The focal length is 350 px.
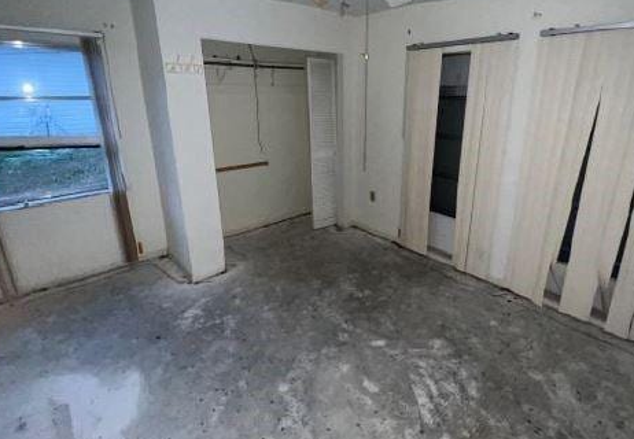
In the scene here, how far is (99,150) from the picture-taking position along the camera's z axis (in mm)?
3332

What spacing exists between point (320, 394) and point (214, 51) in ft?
11.1

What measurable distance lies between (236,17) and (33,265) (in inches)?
106

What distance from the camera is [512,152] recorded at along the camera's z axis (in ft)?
8.70

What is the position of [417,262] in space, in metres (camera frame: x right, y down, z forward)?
(1.05, 0.44, 3.51)

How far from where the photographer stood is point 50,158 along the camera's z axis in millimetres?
3185

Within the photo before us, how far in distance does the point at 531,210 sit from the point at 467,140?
2.59 ft

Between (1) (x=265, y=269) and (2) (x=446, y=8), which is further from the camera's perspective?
(1) (x=265, y=269)

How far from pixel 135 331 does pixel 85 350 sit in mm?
292

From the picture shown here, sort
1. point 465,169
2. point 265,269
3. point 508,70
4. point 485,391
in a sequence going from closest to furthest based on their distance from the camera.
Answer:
point 485,391
point 508,70
point 465,169
point 265,269

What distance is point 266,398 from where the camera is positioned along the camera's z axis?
207cm

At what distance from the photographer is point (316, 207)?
4.37 metres

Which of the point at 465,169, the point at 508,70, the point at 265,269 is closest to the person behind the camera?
the point at 508,70

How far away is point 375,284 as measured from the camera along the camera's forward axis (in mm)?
3173

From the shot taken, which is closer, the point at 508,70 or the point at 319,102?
the point at 508,70

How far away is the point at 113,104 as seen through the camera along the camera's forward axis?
10.5 ft

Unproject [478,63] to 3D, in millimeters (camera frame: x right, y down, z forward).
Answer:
(1313, -1266, 2660)

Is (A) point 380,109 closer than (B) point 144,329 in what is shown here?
No

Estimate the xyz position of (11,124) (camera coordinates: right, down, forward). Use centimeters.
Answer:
(-234, -75, 296)

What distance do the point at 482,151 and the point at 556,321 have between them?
4.76 ft

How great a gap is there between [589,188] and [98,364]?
3455 millimetres

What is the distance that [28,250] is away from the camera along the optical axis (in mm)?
3187

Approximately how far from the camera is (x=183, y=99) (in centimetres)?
286
